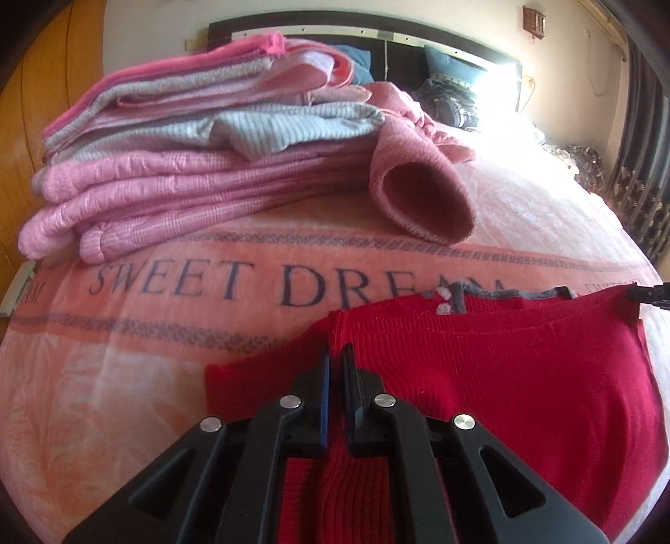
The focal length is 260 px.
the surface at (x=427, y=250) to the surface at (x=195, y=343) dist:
21.2 centimetres
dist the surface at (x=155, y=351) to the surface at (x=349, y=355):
13.3 centimetres
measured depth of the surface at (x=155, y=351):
14.2 centimetres
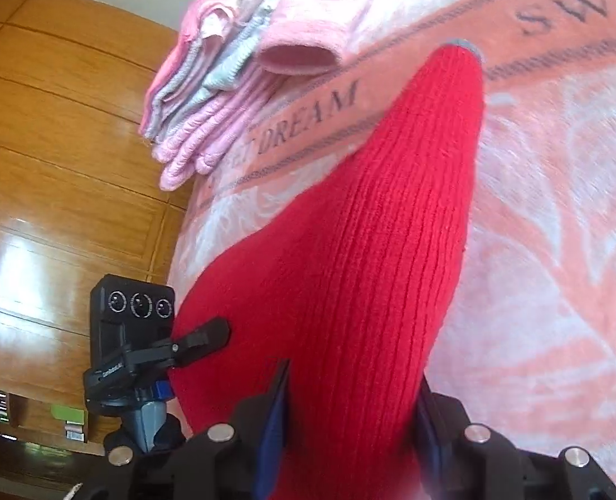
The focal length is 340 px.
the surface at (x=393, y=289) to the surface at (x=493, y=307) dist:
8.3 centimetres
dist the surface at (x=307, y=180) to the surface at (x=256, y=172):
14.2 centimetres
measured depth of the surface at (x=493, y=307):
14.4 centimetres
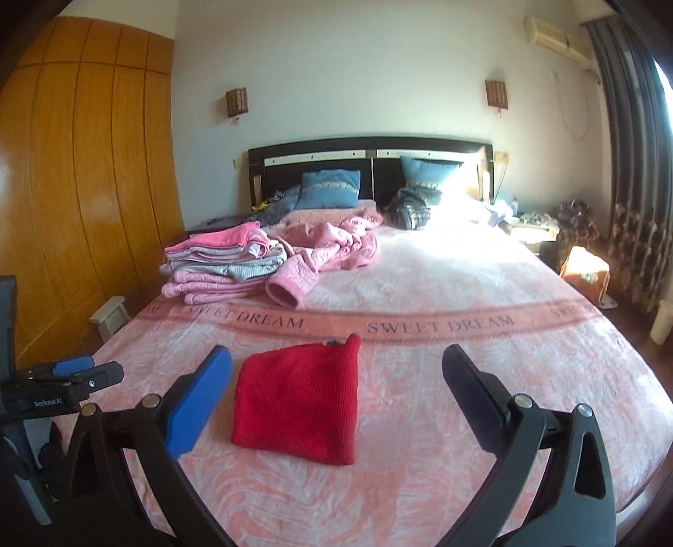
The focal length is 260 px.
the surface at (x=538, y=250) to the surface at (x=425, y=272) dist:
124.3 centimetres
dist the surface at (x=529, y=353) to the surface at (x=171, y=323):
106.5 centimetres
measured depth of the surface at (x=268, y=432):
37.6 centimetres
